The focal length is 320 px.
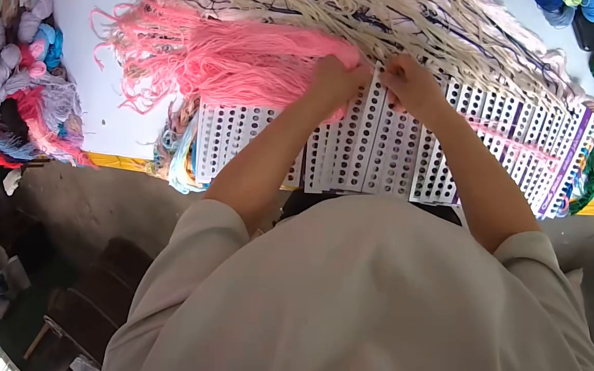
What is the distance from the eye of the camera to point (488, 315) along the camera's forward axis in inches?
7.48

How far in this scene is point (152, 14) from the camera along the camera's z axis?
0.528 m

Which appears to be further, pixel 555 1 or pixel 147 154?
pixel 147 154

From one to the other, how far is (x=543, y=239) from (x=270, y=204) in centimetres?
33.1

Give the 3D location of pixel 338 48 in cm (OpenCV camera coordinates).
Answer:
(5.9, -21.0, 45.1)

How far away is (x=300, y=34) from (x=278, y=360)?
465mm

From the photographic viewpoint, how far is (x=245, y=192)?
0.380 meters

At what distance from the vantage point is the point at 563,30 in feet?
1.189

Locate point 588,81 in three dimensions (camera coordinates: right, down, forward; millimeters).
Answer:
(556, -201, 390)

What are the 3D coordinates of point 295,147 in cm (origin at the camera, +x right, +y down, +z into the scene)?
(-0.2, -5.0, 41.3)

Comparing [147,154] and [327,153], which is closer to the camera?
[327,153]

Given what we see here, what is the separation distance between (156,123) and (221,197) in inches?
17.23

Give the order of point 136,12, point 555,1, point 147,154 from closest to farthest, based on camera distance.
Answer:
point 555,1, point 136,12, point 147,154

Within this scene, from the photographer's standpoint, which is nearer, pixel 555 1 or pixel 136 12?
pixel 555 1

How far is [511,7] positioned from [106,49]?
2.911ft

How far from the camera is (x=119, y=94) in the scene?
0.687 metres

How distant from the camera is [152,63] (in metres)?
0.615

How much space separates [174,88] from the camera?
2.103 feet

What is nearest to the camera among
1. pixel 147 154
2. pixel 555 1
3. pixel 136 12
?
pixel 555 1

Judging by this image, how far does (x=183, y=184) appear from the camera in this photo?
69.1 cm

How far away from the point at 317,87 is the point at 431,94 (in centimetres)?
15.6

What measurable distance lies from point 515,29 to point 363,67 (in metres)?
0.286

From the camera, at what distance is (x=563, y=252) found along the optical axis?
4.429ft
